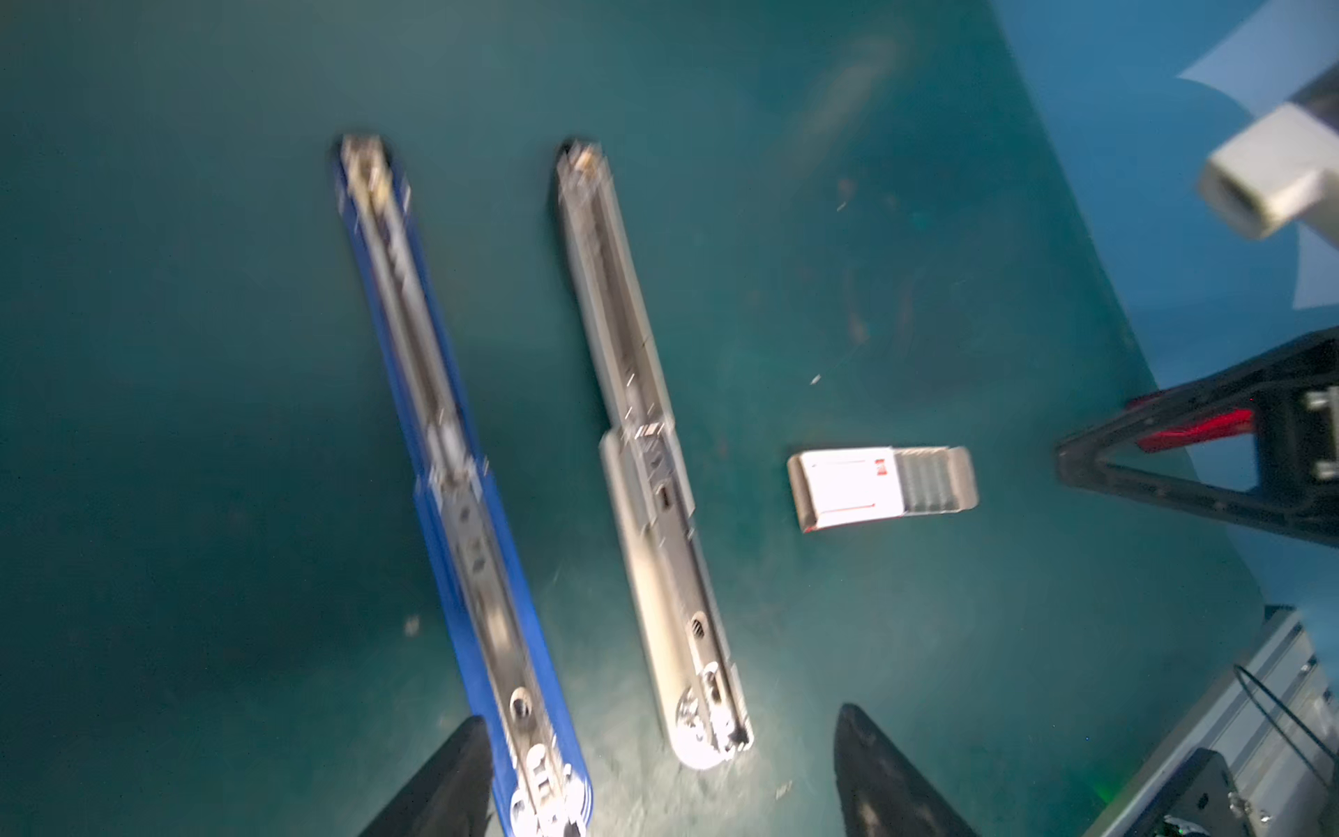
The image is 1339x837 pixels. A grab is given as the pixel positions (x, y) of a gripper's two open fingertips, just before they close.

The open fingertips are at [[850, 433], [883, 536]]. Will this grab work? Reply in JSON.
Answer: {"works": true}

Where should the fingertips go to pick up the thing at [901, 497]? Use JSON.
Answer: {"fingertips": [[876, 432], [898, 535]]}

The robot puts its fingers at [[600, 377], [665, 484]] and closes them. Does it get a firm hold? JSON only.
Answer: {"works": false, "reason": "too_narrow"}

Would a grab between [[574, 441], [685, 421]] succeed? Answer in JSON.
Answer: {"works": true}

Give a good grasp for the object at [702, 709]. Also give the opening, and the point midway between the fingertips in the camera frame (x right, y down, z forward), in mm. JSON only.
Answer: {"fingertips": [[587, 459], [681, 440]], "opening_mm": 50, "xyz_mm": [-11, -5, 230]}

